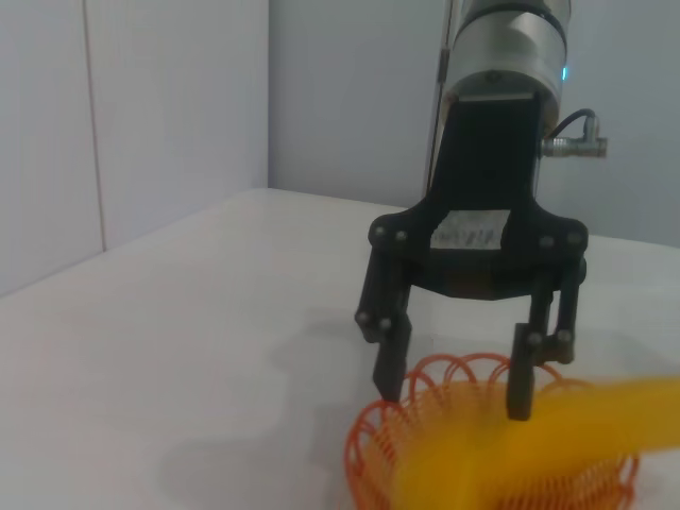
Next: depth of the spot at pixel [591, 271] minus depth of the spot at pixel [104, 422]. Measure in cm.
The spot at pixel [591, 271] is farther from the camera than the spot at pixel [104, 422] by 28.3 centimeters.
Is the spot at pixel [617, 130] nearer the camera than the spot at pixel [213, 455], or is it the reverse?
Of the spot at pixel [617, 130] and the spot at pixel [213, 455], the one in front from the camera's view is the spot at pixel [213, 455].
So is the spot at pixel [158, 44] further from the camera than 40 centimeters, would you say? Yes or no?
Yes
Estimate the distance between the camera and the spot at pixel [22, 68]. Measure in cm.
In camera coordinates, the spot at pixel [22, 68] has a depth of 51.7 centimeters.
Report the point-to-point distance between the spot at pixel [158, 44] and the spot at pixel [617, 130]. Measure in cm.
The distance of the spot at pixel [158, 44] from the spot at pixel [617, 130] is about 55.1 centimeters.
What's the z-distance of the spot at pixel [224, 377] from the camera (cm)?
The camera sees the spot at pixel [224, 377] at a depth of 43.6 centimeters.
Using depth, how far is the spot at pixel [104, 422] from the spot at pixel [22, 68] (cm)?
The Euclidean distance from the spot at pixel [104, 422] to the spot at pixel [22, 68] measures 30.2 centimeters.
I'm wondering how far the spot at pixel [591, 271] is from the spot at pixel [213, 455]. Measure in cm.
The vector from the spot at pixel [213, 455] to the spot at pixel [591, 271] has a length of 46.1 centimeters.
